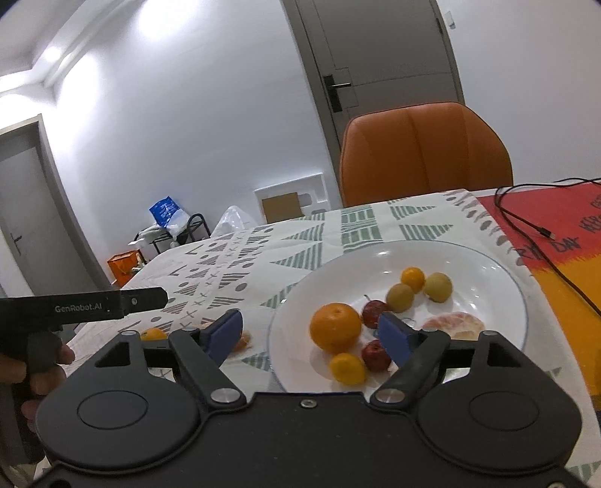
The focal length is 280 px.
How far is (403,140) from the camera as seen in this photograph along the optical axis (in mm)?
686

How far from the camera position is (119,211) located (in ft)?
6.87

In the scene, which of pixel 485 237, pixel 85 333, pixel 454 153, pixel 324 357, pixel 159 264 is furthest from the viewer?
pixel 454 153

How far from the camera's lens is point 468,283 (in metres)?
0.23

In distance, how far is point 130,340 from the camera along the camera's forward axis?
7.4 cm

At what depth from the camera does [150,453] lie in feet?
0.11

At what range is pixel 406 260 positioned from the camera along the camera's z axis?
0.28m

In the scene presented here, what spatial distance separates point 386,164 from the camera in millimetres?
685

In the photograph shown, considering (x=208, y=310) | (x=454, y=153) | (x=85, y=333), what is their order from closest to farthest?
1. (x=208, y=310)
2. (x=85, y=333)
3. (x=454, y=153)

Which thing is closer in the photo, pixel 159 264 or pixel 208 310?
pixel 208 310

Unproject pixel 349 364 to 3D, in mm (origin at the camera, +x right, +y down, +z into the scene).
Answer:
(29, 84, 189)

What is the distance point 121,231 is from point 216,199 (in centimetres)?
113.9

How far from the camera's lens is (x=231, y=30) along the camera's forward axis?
132.0cm

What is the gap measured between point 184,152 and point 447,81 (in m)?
1.79

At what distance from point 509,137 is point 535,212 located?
37.47 inches

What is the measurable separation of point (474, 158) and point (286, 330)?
69.0cm

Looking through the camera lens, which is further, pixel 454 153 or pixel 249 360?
pixel 454 153

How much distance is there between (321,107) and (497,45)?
1.06 m

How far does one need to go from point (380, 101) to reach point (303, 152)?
0.57 meters

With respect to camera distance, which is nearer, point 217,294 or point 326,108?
point 217,294

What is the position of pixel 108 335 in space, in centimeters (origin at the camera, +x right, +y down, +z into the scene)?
(-31.6, 13.7, 34.5)

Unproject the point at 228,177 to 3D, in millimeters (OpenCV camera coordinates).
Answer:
(-547, -481, 1818)

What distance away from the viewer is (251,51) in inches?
54.54
